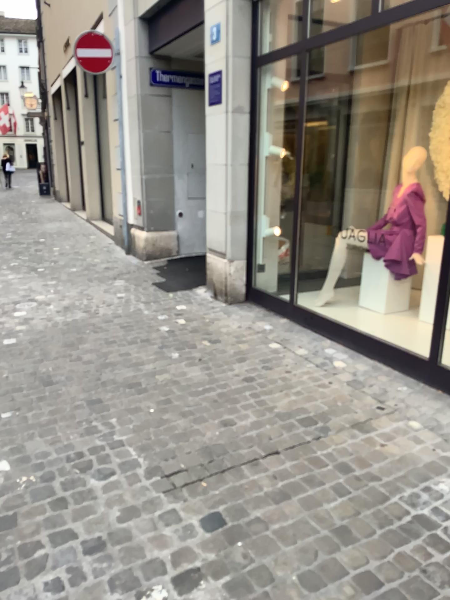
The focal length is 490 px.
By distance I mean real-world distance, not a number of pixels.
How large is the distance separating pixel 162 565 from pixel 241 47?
4.05 m

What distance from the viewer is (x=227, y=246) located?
472cm

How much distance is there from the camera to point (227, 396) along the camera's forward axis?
117 inches

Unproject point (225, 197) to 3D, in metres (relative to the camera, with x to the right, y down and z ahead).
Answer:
(0.01, -0.90, 4.60)

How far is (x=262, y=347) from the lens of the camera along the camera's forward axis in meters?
3.72

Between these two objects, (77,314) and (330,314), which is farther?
(77,314)

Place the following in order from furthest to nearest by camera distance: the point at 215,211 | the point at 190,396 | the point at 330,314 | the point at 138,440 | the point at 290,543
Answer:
the point at 215,211, the point at 330,314, the point at 190,396, the point at 138,440, the point at 290,543

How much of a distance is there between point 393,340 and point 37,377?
2.48 metres

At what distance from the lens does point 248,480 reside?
2.18 metres

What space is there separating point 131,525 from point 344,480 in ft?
3.04

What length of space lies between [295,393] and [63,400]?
140cm

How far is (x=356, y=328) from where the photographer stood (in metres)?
3.68

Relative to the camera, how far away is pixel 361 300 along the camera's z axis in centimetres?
439

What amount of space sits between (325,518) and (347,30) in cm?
309

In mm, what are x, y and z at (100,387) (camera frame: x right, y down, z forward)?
(-783, 593, 3133)

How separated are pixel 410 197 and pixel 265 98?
1594 mm

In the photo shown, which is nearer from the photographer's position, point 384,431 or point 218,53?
point 384,431

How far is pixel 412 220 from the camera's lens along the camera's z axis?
4125mm

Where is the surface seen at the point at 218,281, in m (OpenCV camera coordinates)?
(-0.06, -0.12, 4.85)

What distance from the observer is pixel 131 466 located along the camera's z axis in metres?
2.30

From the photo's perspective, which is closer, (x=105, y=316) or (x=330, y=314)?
(x=330, y=314)

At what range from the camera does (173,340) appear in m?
3.90

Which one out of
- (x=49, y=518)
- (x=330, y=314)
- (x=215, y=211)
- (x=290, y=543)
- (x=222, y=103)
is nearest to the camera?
(x=290, y=543)
